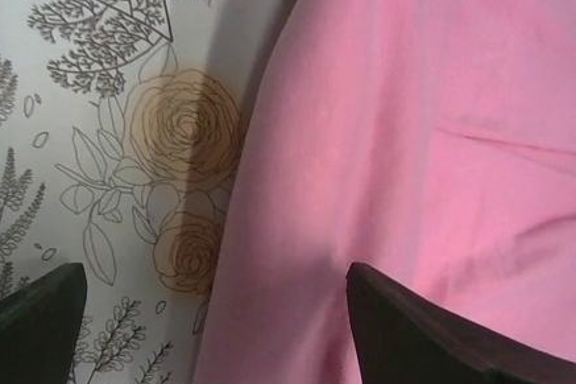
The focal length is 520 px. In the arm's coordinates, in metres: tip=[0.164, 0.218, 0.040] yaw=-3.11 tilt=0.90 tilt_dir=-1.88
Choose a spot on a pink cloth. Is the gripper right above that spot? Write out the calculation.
Pink cloth: at (446, 137)
Going straight down, the gripper lands at: (213, 275)
Gap right in the picture ~ 0.104 m
Gap up in the picture ~ 0.045 m
Picture right, in the arm's axes = (cos(yaw), sin(yaw)) = (cos(-3.11), sin(-3.11)) = (-1.000, -0.032)
Picture up, in the arm's axes = (-sin(yaw), cos(yaw)) = (0.032, -1.000)
Move = gap right * picture right + gap up * picture up = 0.104 * (-1.000, -0.032) + 0.045 * (0.032, -1.000) = (-0.103, -0.048) m
Target = tip + move = (0.164, 0.218) + (-0.103, -0.048) = (0.061, 0.170) m
Distance to move = sqrt((-0.103)**2 + (-0.048)**2) = 0.114 m
Lined up (within 0.02 m)? 0.114 >= 0.02, so no
